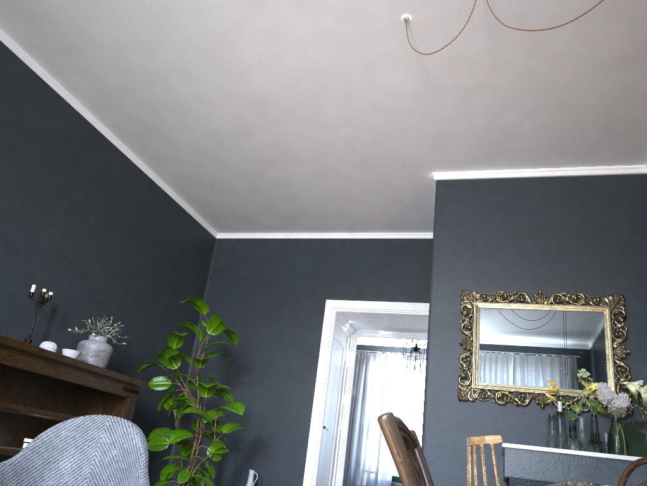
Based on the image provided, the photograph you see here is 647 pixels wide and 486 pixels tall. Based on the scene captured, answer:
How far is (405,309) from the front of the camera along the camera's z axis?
206 inches

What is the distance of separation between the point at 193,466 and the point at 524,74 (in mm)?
3501

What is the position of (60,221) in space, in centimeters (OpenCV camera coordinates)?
(-187, -22, 399)

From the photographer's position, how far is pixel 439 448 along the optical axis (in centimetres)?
367

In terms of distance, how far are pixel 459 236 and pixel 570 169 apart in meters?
0.95

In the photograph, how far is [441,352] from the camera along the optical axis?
3.91 meters

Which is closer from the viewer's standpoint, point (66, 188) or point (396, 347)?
point (66, 188)

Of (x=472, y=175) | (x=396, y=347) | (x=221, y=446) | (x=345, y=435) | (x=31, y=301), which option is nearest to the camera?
(x=31, y=301)

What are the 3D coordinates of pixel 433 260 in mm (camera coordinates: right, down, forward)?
(823, 63, 4181)

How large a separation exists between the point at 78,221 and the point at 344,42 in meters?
2.37

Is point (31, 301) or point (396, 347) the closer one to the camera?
point (31, 301)

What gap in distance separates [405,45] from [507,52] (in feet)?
1.86

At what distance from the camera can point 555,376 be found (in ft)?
11.9

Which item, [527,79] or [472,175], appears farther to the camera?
[472,175]

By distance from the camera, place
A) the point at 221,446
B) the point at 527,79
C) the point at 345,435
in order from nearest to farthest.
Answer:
1. the point at 527,79
2. the point at 221,446
3. the point at 345,435

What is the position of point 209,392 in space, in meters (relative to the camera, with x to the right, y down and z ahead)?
(-0.88, 1.09, 4.33)

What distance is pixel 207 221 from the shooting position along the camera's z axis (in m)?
5.91

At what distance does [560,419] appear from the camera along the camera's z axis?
3361 millimetres

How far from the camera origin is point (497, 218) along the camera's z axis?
4.17 metres

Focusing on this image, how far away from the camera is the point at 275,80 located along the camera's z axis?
3615 millimetres

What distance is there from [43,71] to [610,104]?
3.69 m

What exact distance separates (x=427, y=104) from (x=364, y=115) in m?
0.44

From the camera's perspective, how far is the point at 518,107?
3565 mm
